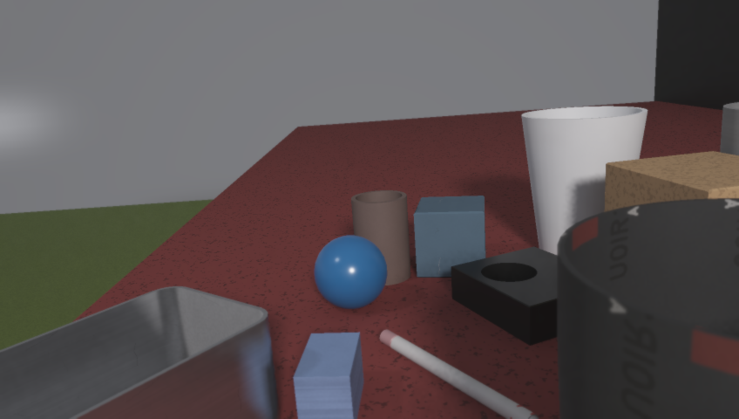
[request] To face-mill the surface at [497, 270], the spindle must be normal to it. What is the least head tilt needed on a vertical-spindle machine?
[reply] About 90°.
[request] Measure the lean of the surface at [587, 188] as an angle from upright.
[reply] About 7°.
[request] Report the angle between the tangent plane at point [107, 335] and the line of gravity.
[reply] About 0°.
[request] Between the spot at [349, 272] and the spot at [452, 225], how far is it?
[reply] About 8.4 cm.
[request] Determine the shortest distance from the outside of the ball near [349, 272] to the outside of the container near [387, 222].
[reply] About 1.2 cm.
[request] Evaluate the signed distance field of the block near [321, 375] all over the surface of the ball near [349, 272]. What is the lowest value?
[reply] About 6.4 cm.
